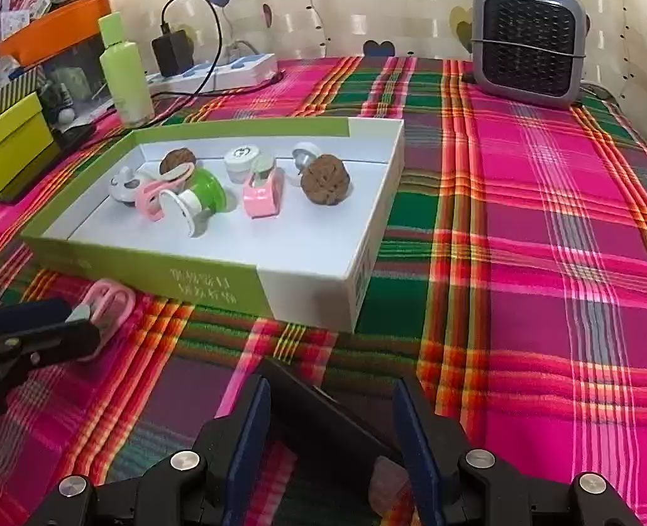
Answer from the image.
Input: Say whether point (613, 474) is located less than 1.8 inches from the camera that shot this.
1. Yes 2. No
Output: 2
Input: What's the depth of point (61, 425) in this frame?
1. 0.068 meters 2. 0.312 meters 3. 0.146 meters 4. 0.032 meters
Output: 3
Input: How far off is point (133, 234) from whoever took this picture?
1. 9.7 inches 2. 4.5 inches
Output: 1
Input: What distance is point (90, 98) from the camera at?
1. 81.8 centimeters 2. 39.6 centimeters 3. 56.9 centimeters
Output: 3
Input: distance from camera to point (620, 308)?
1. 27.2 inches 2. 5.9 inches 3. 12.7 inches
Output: 2
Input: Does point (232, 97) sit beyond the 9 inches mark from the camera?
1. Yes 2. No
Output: 1
